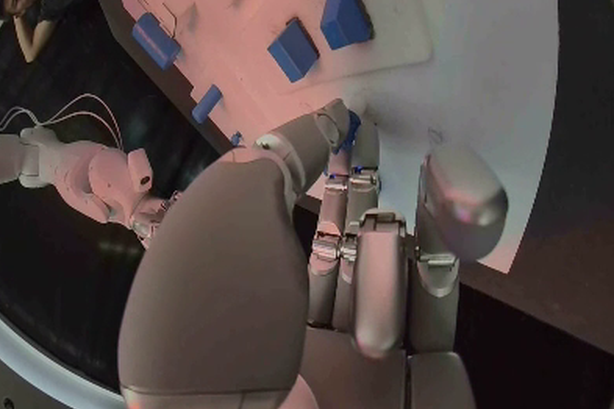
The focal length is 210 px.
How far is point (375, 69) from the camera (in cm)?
9.6
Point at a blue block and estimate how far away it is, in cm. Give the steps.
Pixel: (296, 53)
Endpoints: (281, 33), (309, 71)
Size in pixels = sqrt((309 - 281)**2 + (71 - 33)**2) = 47 px
True size ~ 2.1 cm
Distance from the camera = focal length * true size / size in pixels = 210 * 2.1 / 47 = 9.4 cm
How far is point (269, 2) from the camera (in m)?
0.095
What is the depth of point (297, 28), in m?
0.096
